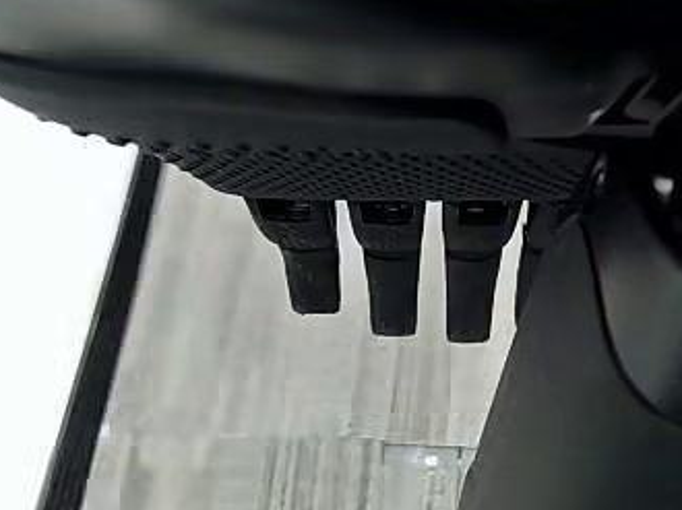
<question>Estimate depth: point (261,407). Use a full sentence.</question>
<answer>Point (261,407) sits 0.623m from the camera.</answer>
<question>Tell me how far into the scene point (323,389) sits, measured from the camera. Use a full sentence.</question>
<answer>In camera coordinates, point (323,389) has a depth of 0.609m.</answer>
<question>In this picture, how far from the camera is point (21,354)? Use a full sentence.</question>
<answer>Point (21,354) appears at a camera distance of 0.668m.</answer>
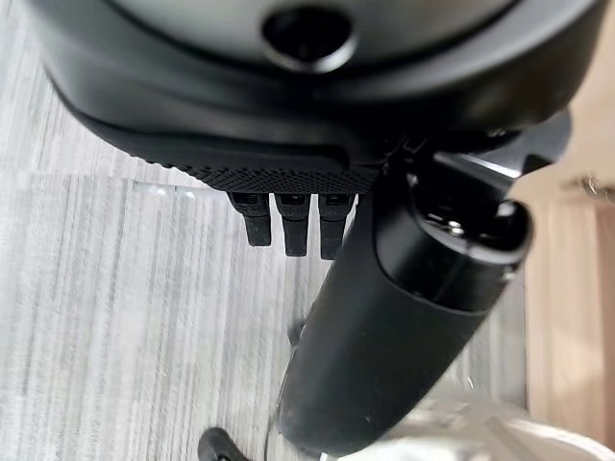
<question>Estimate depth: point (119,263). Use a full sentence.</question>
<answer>Point (119,263) sits 0.528m from the camera.</answer>
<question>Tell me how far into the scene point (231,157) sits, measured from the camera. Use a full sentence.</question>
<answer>In camera coordinates, point (231,157) has a depth of 0.066m.</answer>
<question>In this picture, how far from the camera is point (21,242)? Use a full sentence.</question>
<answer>Point (21,242) appears at a camera distance of 0.515m.</answer>
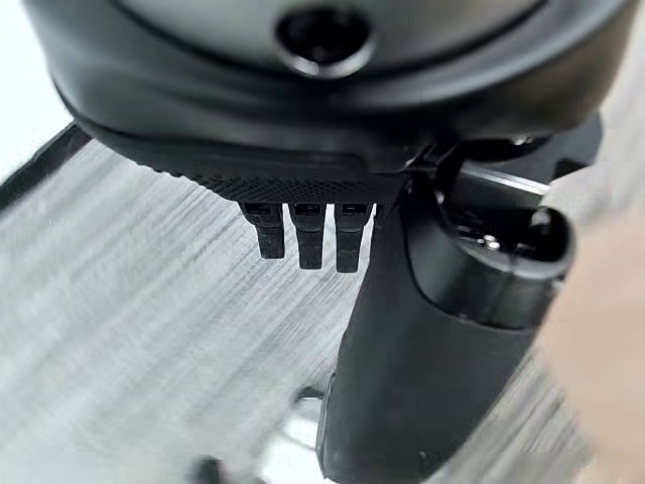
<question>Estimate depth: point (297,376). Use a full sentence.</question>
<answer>Point (297,376) sits 0.565m from the camera.</answer>
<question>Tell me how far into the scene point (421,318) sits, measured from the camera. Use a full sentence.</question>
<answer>In camera coordinates, point (421,318) has a depth of 0.068m.</answer>
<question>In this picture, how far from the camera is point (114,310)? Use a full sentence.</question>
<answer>Point (114,310) appears at a camera distance of 0.545m.</answer>
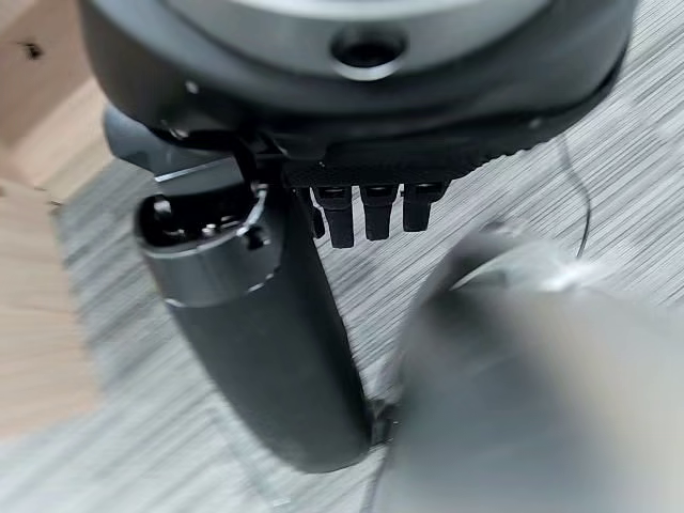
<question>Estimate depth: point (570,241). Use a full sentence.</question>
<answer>Point (570,241) sits 0.520m from the camera.</answer>
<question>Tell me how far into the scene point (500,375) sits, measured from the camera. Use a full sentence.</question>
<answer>In camera coordinates, point (500,375) has a depth of 0.120m.</answer>
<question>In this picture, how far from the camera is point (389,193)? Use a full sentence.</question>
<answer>Point (389,193) appears at a camera distance of 0.103m.</answer>
